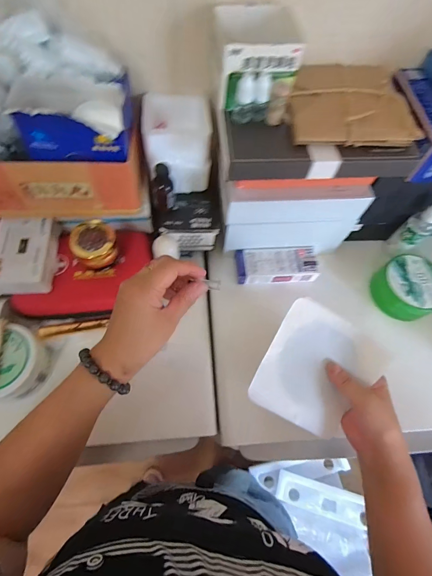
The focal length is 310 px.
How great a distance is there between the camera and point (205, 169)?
1.482 feet

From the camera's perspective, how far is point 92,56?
1.078ft

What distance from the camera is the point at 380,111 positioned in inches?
14.48

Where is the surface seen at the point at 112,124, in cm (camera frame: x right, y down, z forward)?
(-11.1, -17.4, 32.3)

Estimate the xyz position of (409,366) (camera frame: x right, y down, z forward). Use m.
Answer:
(0.382, 0.154, 0.619)

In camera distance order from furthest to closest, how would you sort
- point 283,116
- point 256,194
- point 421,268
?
point 421,268
point 256,194
point 283,116

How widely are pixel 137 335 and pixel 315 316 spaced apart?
22.3 centimetres

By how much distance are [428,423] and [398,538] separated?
0.304 m

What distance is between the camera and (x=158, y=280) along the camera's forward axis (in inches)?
11.75

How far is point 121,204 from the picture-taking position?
1.420ft

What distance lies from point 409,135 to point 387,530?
45.5 centimetres

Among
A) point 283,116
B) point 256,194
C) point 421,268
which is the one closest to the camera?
point 283,116

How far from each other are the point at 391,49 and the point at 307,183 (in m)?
0.209

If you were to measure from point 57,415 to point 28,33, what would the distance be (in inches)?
14.82

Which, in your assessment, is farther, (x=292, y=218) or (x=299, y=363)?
(x=292, y=218)

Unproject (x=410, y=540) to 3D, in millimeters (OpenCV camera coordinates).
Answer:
(211, 274, 347)

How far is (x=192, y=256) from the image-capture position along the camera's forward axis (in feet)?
1.750

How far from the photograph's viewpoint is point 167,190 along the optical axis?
0.428 meters

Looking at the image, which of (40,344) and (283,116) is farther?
(40,344)

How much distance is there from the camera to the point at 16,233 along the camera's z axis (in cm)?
43.7

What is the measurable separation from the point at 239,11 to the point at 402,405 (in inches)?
27.56

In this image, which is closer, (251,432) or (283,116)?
(283,116)

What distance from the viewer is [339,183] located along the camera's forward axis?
424mm
